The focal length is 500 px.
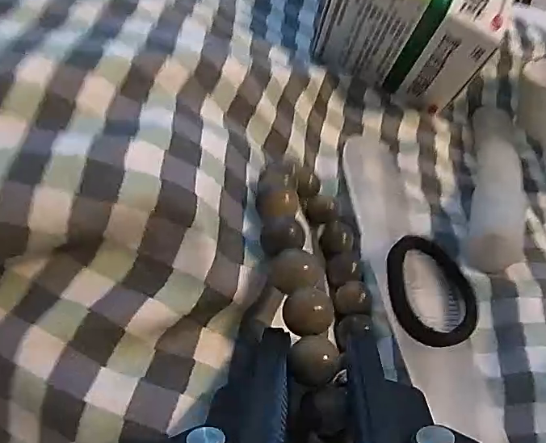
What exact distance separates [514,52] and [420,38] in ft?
0.32

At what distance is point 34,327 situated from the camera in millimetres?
89

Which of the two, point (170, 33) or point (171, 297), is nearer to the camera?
point (171, 297)

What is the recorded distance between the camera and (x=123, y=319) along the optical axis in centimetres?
9.5

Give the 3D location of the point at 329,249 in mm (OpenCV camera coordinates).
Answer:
(16, 8, 139)

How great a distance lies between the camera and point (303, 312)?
11.5 cm

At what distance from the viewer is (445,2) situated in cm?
18.0

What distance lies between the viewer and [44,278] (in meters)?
0.10

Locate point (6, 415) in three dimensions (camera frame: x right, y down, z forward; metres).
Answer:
(-0.055, 0.039, 0.085)

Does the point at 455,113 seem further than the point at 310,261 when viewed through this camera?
Yes

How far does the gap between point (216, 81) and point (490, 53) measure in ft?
0.40

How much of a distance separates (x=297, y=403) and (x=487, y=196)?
110 millimetres

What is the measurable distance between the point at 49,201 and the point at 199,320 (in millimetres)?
40

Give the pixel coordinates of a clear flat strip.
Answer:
(379, 194)

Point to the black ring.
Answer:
(430, 288)

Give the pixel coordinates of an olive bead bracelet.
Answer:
[304,248]

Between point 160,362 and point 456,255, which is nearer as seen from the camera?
point 160,362

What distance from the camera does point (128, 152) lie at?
10.8 cm

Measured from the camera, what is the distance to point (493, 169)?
0.604ft

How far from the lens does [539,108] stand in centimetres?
21.1
